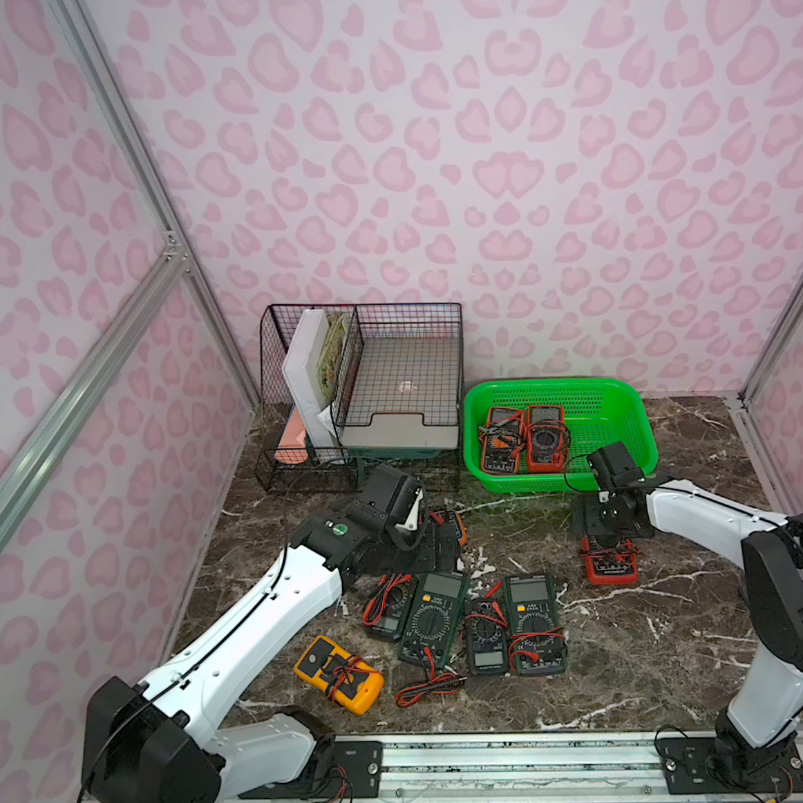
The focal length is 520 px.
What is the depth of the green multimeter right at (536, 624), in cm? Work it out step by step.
Edges: (531, 573), (540, 674)
Actual size ≈ 16.7 cm
Apparent size = √((540 - 531)² + (674 - 573)²) = 101 px
Distance from the camera = focal length · actual size / apparent size = 520 · 16.7 / 101 = 86.0 cm
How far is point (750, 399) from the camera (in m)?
1.25
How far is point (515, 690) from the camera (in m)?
0.82
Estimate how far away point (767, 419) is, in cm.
122.2
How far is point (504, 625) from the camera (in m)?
0.85
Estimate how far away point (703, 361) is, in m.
1.20
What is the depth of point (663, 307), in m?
1.09
